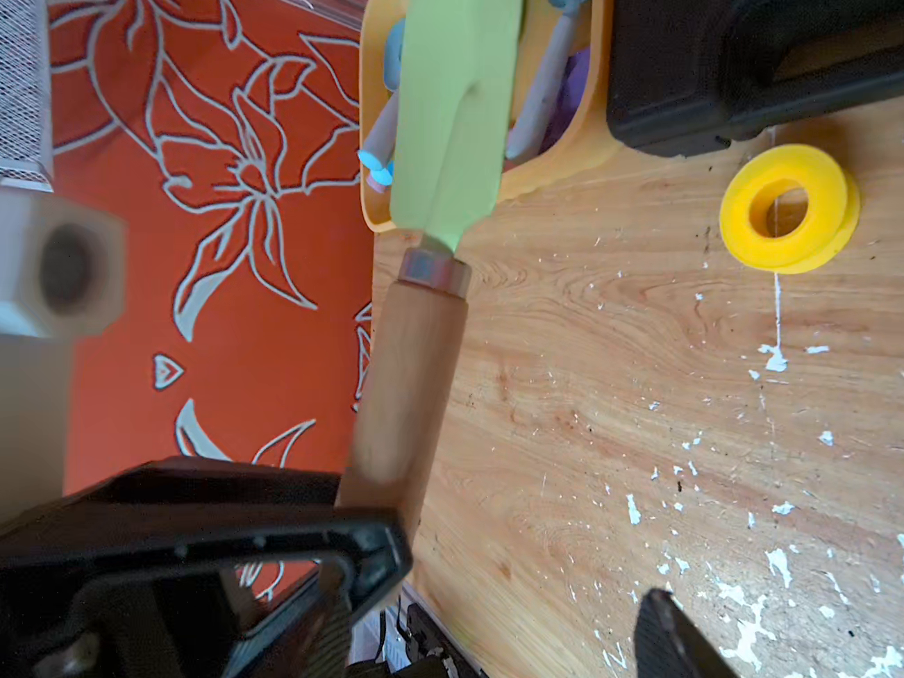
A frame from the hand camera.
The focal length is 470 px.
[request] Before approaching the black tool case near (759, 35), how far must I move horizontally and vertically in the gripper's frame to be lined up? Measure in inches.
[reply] right by 5.0 and up by 4.5
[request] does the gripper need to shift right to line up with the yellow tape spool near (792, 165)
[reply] yes
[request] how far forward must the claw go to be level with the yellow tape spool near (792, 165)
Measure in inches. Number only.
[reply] 7.3
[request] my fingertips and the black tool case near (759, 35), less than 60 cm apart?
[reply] yes
